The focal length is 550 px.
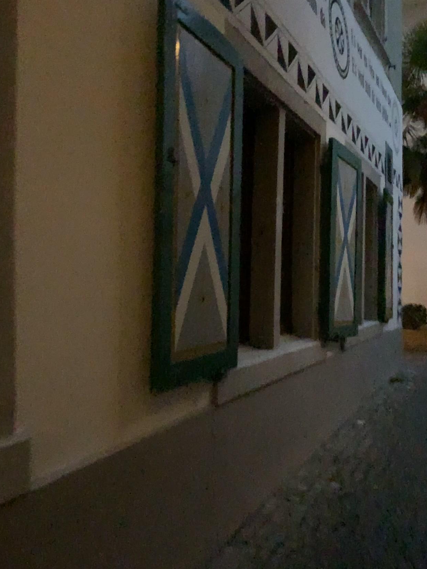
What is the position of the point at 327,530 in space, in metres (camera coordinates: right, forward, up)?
(0.59, 2.82, -1.27)

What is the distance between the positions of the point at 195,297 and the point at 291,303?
200 cm

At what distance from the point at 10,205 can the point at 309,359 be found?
2751 mm

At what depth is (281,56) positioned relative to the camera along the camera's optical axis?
331cm

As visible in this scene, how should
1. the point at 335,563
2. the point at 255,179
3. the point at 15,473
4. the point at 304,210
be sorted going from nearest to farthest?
the point at 15,473, the point at 335,563, the point at 255,179, the point at 304,210

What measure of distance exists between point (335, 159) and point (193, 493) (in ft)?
9.17

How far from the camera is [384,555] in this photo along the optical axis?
260 centimetres

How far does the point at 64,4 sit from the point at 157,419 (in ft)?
4.91

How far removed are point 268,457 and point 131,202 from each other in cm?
188

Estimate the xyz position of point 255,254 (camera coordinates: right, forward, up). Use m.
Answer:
(0.27, 3.49, 0.19)

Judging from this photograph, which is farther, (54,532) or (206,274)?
(206,274)

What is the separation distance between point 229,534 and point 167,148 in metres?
1.89

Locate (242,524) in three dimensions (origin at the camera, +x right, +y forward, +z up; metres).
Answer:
(0.15, 2.82, -1.24)

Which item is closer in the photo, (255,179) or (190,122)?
(190,122)

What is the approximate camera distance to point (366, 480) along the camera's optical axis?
11.6ft

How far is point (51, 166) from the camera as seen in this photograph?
5.39 feet

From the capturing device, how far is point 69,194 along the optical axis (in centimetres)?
171

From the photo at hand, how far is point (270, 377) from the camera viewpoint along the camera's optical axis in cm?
323

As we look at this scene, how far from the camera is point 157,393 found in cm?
218

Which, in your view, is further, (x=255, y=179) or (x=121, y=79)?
(x=255, y=179)

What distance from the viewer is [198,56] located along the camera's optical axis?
7.55ft

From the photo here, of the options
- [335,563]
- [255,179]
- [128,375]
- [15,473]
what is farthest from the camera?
[255,179]

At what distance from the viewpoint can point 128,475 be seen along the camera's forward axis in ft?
6.47
